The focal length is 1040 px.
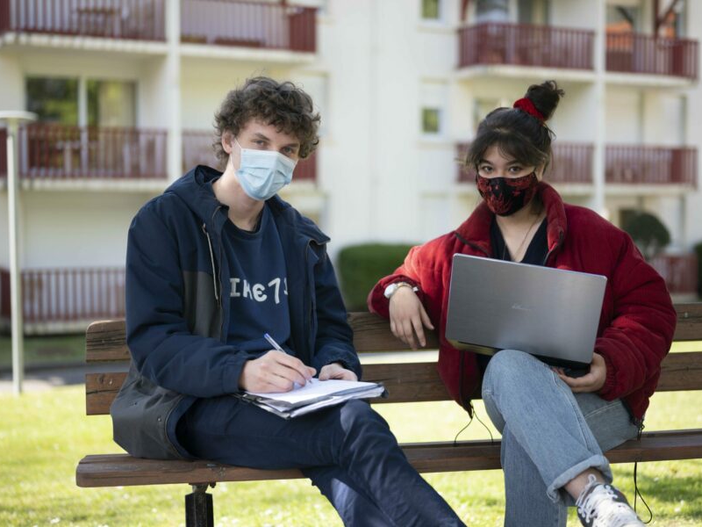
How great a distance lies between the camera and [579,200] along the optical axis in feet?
92.0

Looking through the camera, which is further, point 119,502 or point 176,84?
point 176,84

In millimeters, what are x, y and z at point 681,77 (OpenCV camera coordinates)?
(9013, -5063, 28203)

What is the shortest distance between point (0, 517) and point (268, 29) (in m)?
19.0

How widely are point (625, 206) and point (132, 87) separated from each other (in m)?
14.1

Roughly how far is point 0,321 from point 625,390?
1942 centimetres

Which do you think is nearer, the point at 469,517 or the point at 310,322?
the point at 310,322

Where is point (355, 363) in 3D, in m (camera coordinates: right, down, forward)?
(0.02, 0.41, 4.25)

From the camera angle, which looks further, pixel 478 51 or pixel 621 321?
pixel 478 51

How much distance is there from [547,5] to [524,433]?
26070 mm

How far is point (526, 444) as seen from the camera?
12.1ft

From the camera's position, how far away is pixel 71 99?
22.5 meters

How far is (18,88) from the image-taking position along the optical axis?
72.1 feet

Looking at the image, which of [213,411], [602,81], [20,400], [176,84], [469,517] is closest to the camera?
[213,411]

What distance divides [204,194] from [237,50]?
19012 millimetres

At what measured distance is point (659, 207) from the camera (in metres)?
29.2

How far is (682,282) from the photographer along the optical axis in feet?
90.7

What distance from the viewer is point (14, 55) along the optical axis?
21873 mm

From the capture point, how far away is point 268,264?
165 inches

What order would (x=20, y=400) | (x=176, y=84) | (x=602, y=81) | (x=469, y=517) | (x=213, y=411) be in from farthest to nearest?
1. (x=602, y=81)
2. (x=176, y=84)
3. (x=20, y=400)
4. (x=469, y=517)
5. (x=213, y=411)

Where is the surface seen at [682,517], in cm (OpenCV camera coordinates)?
(172, 132, 537)

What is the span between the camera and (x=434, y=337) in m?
4.72

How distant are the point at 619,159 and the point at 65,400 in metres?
19.9
